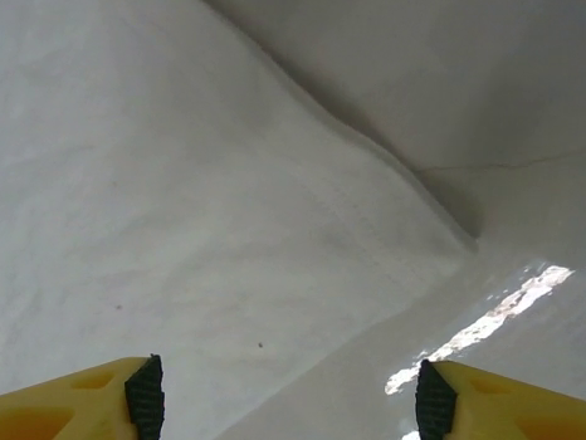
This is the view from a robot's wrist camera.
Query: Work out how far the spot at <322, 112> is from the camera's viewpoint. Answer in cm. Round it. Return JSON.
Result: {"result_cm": 12}
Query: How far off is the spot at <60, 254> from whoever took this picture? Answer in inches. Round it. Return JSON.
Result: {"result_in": 7}
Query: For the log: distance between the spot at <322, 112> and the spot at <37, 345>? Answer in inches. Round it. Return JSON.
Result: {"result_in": 7}
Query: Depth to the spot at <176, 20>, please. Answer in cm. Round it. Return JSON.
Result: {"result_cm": 13}
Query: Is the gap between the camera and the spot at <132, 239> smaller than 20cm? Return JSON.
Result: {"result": true}
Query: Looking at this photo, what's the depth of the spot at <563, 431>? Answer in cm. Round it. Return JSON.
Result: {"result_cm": 7}
